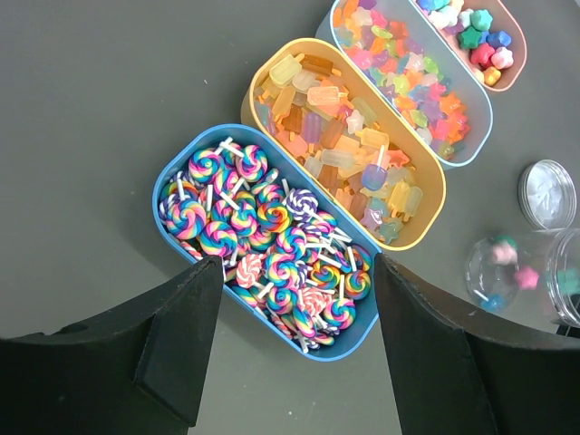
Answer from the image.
> From where this photo was taken, how far away is the surface at x=565, y=67?
A) 468 millimeters
B) 846 millimeters
A
> Is the surface at x=105, y=235 less than 430 millimeters from the camera?
A) Yes
B) No
A
> Say which is more distant from the camera: the surface at x=244, y=371 or the surface at x=527, y=41.
A) the surface at x=244, y=371
B) the surface at x=527, y=41
B
